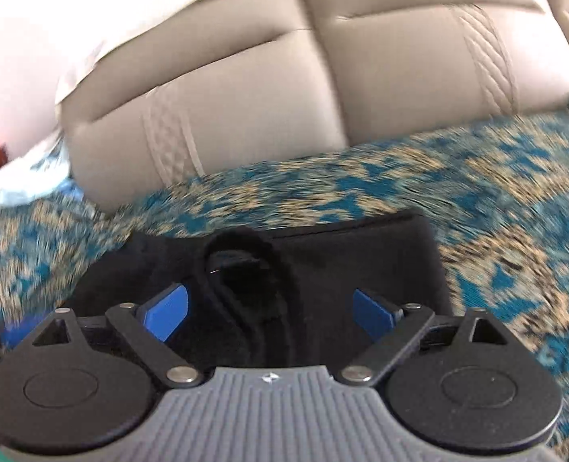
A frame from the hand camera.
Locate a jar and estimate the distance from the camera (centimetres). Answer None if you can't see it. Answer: None
Please report the distance between the lens and the spot at 186,236. (in centimetres) Round it. Just the number. Answer: 36
How far away from the viewer does the blue-and-tan patterned bed cover seen at 476,185 sit? (in centimetres) Round it. Just the number. Answer None if you can't see it. Answer: 27
Point to the black fabric pants. Answer None if you can't see it. Answer: 355,261
The spot at 43,86 closer than the padded beige headboard seen at 315,80? Reply YES or NO. Answer None if you can't see it. Answer: NO
24 cm — is the spot at 254,87 closer than that to the camera? Reply YES or NO. Answer: NO
